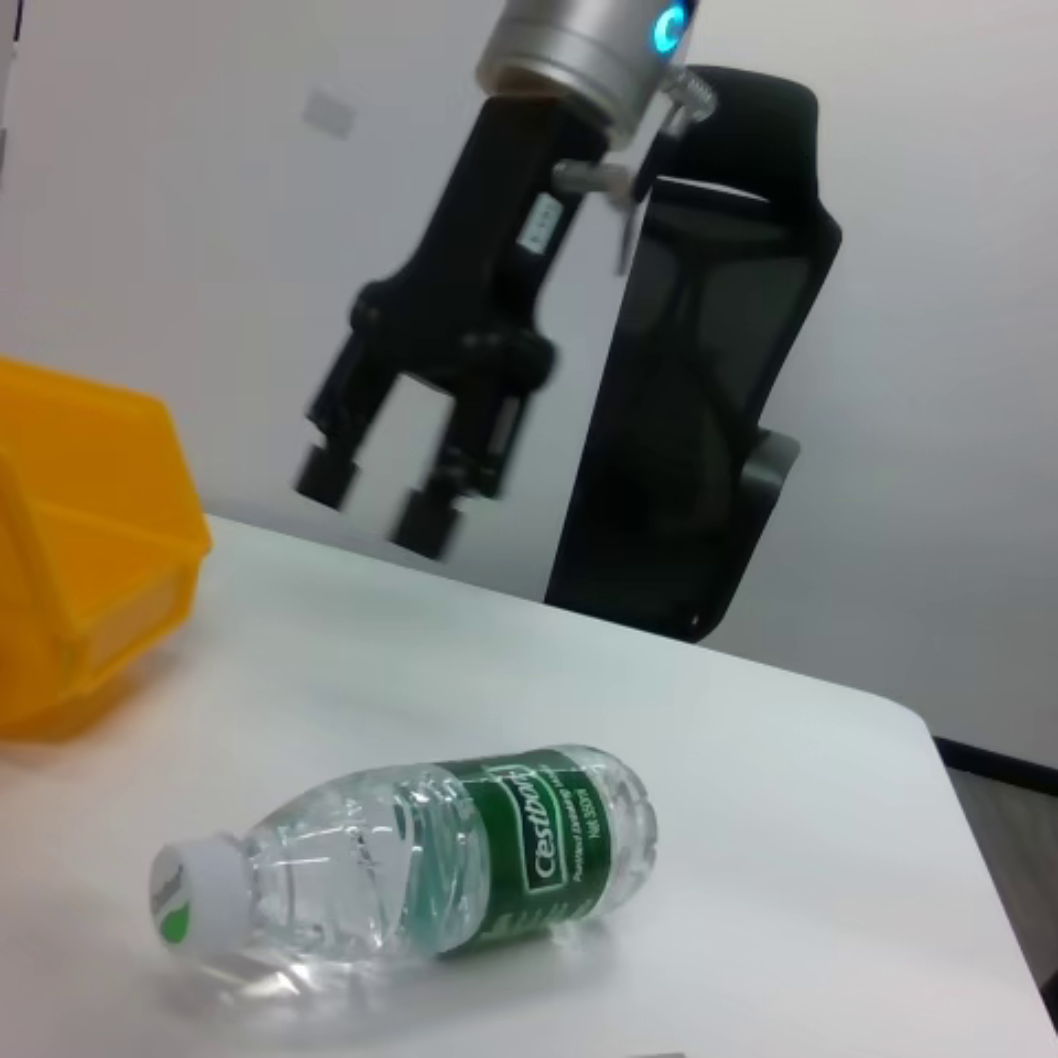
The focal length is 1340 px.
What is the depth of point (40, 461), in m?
0.612
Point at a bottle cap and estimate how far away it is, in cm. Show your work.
Position in the image: (201, 887)
Opposite edges: (192, 842), (210, 953)
Span in the image = √((210 - 192)² + (953 - 842)²) = 112 px
Actual span ≈ 3.1 cm
Depth = focal length × actual span / span in the image = 1340 × 3.1 / 112 = 37.1 cm
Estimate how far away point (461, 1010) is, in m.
0.418
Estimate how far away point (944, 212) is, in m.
2.326
